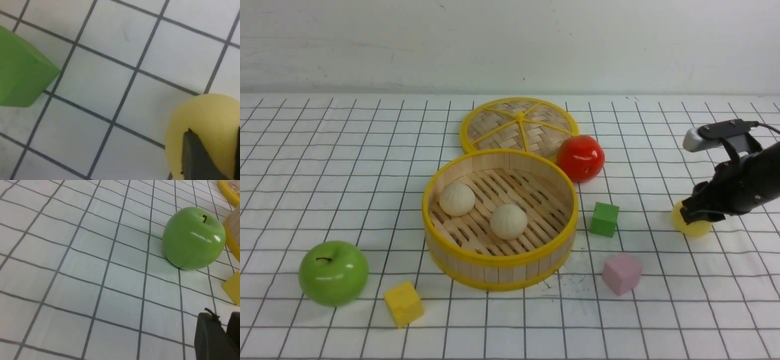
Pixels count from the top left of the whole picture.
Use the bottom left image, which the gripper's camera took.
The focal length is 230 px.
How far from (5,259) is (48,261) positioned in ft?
0.132

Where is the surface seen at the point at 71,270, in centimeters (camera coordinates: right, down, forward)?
(-5.3, 0.0, 24.9)

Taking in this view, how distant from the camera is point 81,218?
311mm

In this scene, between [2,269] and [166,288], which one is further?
[166,288]

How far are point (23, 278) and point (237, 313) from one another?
190 mm

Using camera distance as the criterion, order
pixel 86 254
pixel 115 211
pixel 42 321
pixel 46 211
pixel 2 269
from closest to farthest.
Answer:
1. pixel 42 321
2. pixel 2 269
3. pixel 86 254
4. pixel 46 211
5. pixel 115 211

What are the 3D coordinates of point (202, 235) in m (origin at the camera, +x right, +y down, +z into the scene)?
(0.098, -0.041, 0.264)

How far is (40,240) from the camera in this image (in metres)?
0.262

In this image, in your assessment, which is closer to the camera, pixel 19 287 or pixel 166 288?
pixel 19 287

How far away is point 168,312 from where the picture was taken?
0.254 metres

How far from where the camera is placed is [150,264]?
0.971ft

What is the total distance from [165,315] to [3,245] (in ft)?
0.615

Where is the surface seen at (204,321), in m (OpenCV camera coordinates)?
(0.039, 0.024, 0.101)

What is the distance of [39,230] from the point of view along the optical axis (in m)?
0.272

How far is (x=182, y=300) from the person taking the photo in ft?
0.896

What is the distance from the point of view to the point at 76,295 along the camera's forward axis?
0.231 meters

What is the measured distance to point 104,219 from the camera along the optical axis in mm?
326

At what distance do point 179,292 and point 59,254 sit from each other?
0.495ft

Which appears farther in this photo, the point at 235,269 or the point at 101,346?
the point at 235,269

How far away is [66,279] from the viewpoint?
24.0 centimetres

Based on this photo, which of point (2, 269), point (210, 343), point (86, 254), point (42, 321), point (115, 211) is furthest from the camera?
point (115, 211)

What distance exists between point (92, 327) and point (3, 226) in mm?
150

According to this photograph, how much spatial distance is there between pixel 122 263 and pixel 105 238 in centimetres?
4.5
